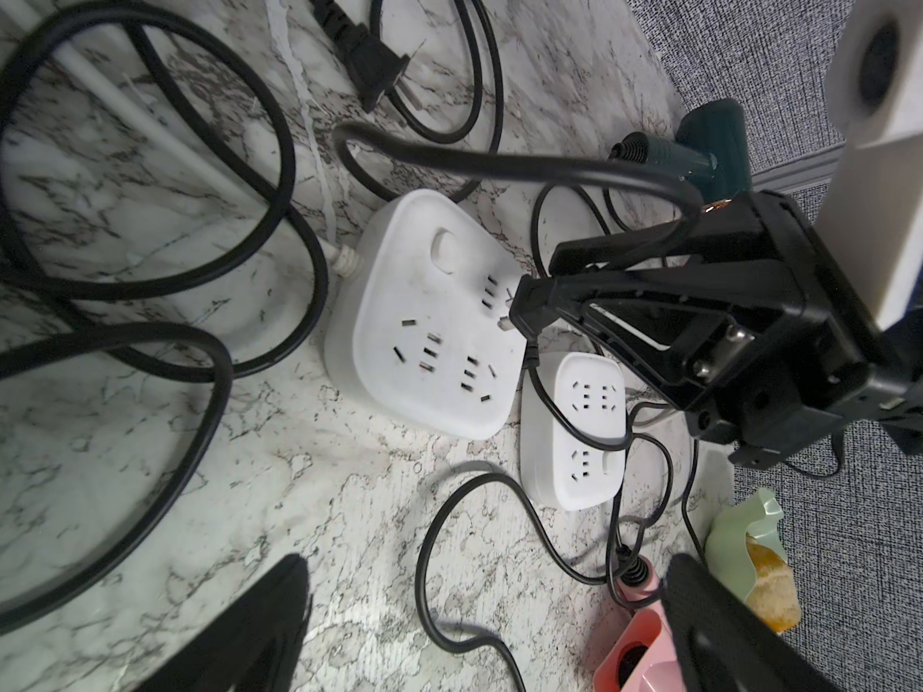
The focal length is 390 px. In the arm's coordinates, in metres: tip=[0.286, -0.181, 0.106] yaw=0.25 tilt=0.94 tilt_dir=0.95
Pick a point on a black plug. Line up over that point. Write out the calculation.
Black plug: at (373, 66)
Where the gripper would land: (315, 497)
Offset right in the image ≈ 0.013 m
Offset up in the image ≈ 0.174 m
Image right, in the arm's axes = (cos(yaw), sin(yaw)) = (cos(0.25), sin(0.25)) = (0.969, 0.247)
Image up, in the arm's axes = (-sin(yaw), cos(yaw)) = (-0.247, 0.969)
Move = offset right · image right + offset up · image up = 0.013 · (0.969, 0.247) + 0.174 · (-0.247, 0.969) = (-0.030, 0.172) m
Target = tip + move = (0.286, -0.181) + (-0.030, 0.172) = (0.256, -0.009) m
Distance to move = √((-0.030)² + 0.172²) = 0.175 m
Lined up before moving (within 0.02 m)? 0.175 ≥ 0.02, so no
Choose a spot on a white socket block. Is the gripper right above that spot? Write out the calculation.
White socket block: at (423, 356)
Where the gripper would land: (315, 497)
Offset right in the image ≈ 0.030 m
Offset up in the image ≈ 0.054 m
Image right, in the arm's axes = (cos(yaw), sin(yaw)) = (cos(0.25), sin(0.25)) = (0.969, 0.247)
Image up, in the arm's axes = (-sin(yaw), cos(yaw)) = (-0.247, 0.969)
Move = offset right · image right + offset up · image up = 0.030 · (0.969, 0.247) + 0.054 · (-0.247, 0.969) = (0.016, 0.060) m
Target = tip + move = (0.286, -0.181) + (0.016, 0.060) = (0.302, -0.121) m
Distance to move = √(0.016² + 0.060²) = 0.062 m
Lined up (within 0.02 m)? 0.062 ≥ 0.02, so no
